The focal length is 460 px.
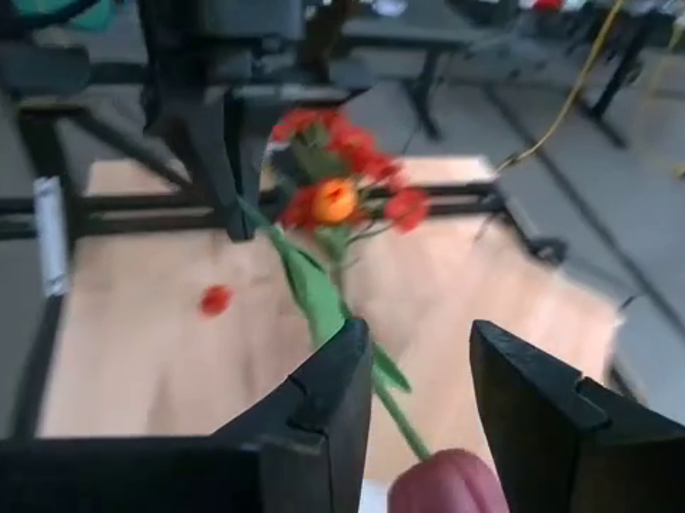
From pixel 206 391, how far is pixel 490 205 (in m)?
0.60

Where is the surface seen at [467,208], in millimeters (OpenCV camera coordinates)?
(242, -92, 873)

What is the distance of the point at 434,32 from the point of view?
1148 mm

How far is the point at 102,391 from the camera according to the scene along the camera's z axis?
1.848ft

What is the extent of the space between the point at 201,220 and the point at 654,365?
1809 millimetres

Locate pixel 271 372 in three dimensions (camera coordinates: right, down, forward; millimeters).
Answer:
(-89, 150, 603)

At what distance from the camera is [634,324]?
1.85 meters

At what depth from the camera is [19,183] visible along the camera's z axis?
6.551ft

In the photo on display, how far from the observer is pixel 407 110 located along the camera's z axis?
287.2 centimetres

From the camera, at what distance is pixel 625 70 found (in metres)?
2.90

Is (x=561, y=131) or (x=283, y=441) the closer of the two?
(x=283, y=441)

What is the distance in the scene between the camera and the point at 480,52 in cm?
362.2

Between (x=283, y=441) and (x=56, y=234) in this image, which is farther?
(x=56, y=234)

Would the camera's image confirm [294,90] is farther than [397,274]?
No

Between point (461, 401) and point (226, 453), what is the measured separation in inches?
17.37

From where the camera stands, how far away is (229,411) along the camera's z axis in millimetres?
561

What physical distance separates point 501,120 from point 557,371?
3.19m

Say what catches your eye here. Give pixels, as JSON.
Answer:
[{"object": "dark red bloom", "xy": [445, 483]}, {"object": "stem", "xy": [326, 308]}]
